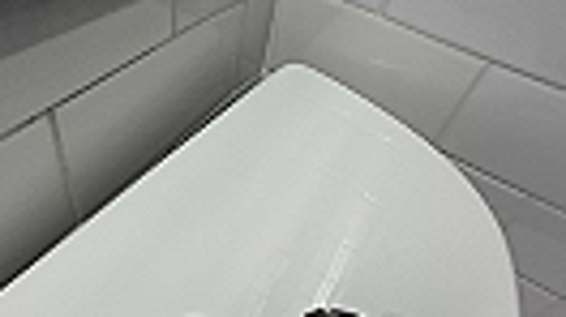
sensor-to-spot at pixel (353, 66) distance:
32.6 centimetres
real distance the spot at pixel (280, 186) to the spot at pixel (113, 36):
11.6 centimetres
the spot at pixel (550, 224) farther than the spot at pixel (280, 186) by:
8.7 centimetres
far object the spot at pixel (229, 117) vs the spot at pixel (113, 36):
the spot at pixel (229, 117)
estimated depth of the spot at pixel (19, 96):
14.1 centimetres
